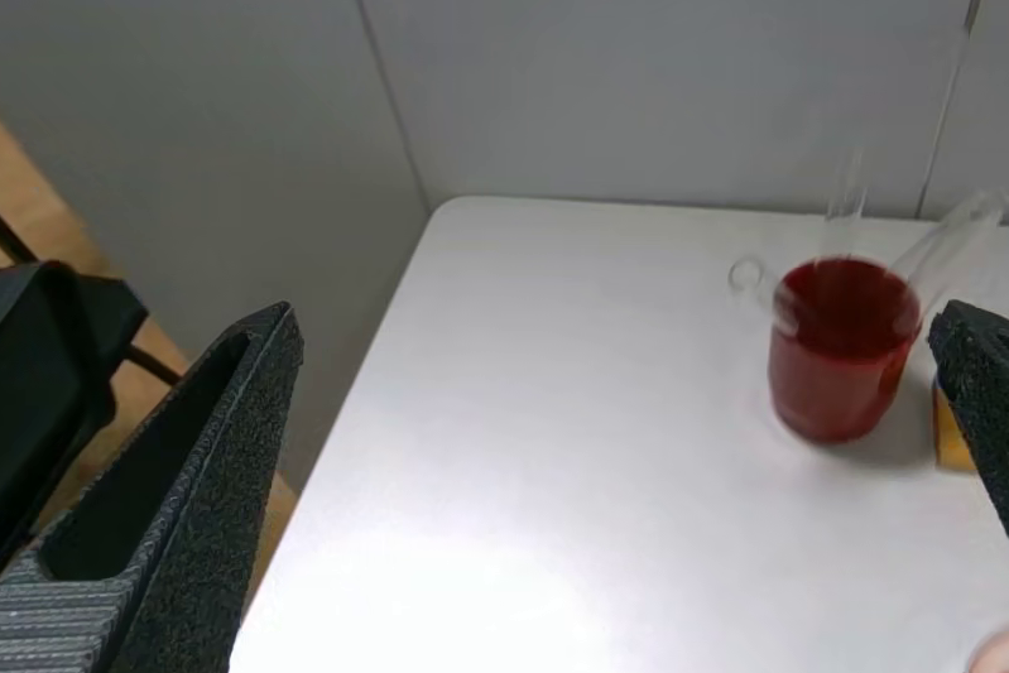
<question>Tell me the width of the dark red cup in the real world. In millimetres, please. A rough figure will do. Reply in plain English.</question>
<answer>Maybe 71 millimetres.</answer>
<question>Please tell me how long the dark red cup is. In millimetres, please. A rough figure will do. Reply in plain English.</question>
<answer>It comes to about 111 millimetres.</answer>
